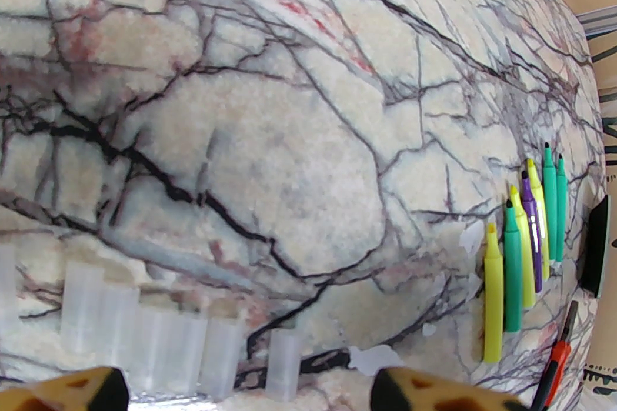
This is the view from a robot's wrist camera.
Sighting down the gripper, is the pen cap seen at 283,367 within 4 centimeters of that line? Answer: No.
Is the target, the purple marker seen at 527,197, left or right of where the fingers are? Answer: Right.
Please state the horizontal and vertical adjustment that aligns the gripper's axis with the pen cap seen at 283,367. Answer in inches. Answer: Right: 1.0 inches, down: 3.1 inches.
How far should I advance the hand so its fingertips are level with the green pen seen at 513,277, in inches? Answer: 5.1 inches.
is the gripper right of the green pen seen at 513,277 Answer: No.
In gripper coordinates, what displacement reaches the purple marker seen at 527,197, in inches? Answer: Right: 9.9 inches, down: 1.7 inches, forward: 6.7 inches.
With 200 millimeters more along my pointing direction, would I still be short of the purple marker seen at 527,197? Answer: No.
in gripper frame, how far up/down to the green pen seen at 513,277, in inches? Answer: Down: 3.8 inches.
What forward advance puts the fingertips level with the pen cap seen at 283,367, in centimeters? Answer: 6.2 centimeters.
